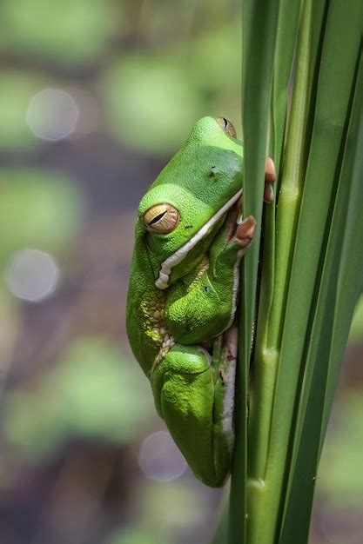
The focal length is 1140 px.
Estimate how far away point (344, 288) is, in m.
0.174
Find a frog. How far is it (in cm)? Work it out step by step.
Location: (194, 293)
Opposite edges: (194, 473), (202, 118)
Size in pixels = √((202 − 194)² + (473 − 118)²) = 355 px
Real size ≈ 7.0 cm
Depth = focal length × real size / size in pixels = 1140 × 7.0 / 355 = 22.5 cm
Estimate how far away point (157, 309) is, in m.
0.235
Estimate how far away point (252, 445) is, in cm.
18.4
